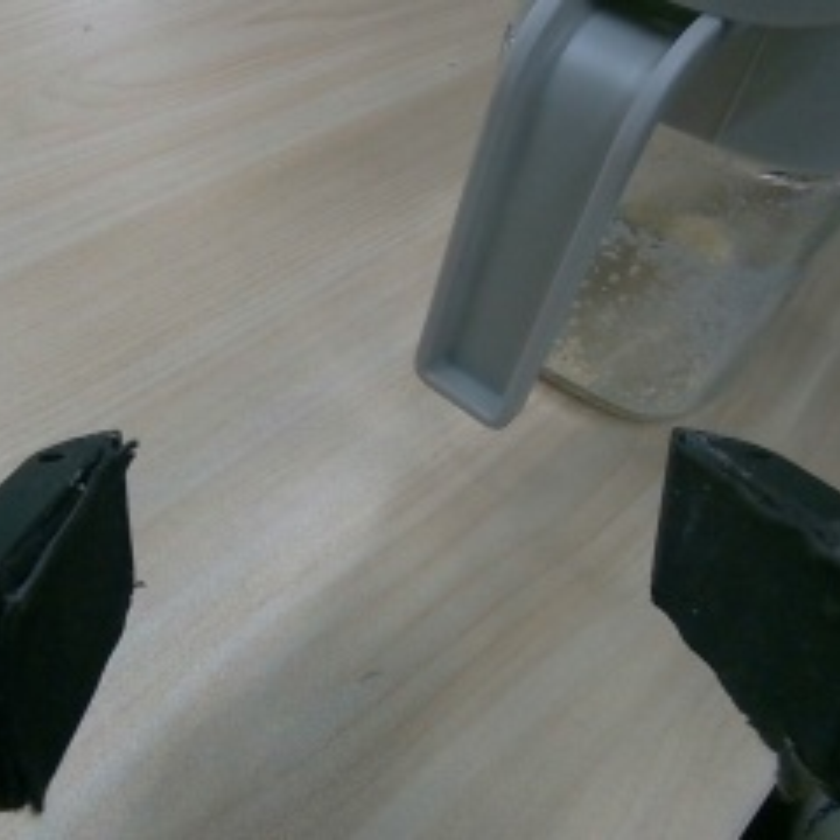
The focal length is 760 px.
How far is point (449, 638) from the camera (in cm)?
13.9
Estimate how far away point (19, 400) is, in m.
0.163
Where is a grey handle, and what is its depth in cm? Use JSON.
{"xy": [600, 61], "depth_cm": 10.3}
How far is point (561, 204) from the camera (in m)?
0.113
